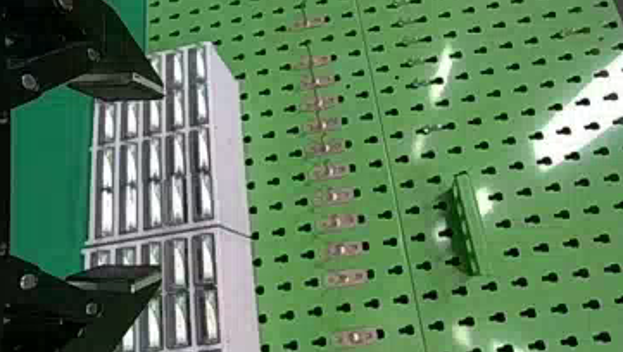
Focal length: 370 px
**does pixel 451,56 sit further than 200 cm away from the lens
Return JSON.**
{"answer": false}

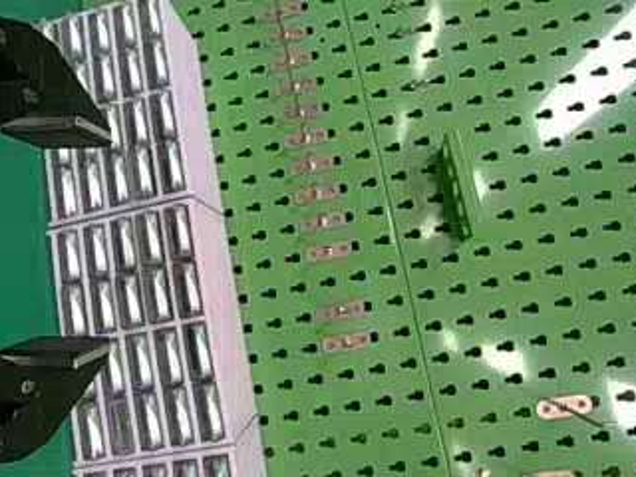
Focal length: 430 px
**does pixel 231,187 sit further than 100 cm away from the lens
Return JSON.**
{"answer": false}

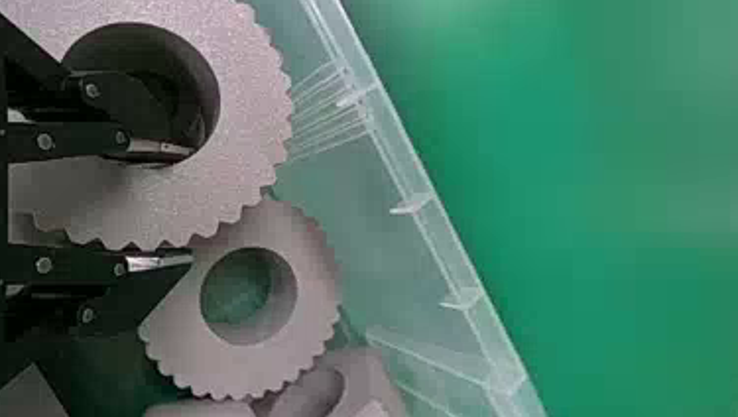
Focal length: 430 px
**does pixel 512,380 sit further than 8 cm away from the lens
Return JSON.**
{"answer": true}

